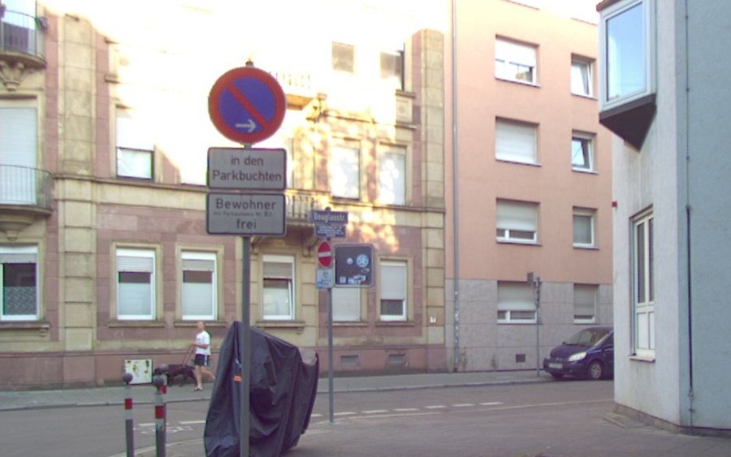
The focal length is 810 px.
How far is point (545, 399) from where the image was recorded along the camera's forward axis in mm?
17976

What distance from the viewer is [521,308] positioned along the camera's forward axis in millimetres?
27670

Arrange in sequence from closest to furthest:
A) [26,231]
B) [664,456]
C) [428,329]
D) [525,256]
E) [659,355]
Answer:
[664,456] → [659,355] → [26,231] → [428,329] → [525,256]

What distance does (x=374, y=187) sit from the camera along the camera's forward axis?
25.2 metres

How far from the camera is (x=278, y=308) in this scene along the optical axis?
2332cm

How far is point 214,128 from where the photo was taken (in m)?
6.14

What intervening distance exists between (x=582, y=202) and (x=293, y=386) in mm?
22333

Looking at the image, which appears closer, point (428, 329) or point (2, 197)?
point (2, 197)

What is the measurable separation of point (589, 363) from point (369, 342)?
261 inches

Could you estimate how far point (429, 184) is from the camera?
26011 millimetres

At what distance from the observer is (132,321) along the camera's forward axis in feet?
69.9

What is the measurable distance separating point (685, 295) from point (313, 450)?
495 cm

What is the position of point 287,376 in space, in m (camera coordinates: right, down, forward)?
(-0.84, 1.59, 8.90)

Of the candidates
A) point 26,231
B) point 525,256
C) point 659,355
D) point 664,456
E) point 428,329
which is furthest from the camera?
point 525,256

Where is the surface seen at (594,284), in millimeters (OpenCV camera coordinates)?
(8374, 1993, 29135)

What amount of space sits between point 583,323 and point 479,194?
6438 millimetres

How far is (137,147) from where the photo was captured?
21.9 meters

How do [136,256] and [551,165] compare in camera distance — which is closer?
[136,256]

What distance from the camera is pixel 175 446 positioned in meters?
10.7

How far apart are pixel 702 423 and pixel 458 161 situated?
58.8 ft

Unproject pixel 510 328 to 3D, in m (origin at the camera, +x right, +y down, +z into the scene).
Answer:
(4.96, 3.28, 27.09)

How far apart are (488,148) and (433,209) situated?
3171 millimetres

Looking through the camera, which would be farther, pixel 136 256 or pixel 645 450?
pixel 136 256
